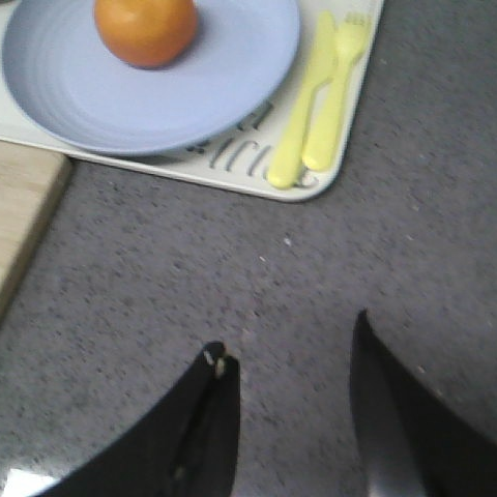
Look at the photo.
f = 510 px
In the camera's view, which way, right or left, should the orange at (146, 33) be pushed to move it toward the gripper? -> Right.
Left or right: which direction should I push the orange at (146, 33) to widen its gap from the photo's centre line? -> Left.
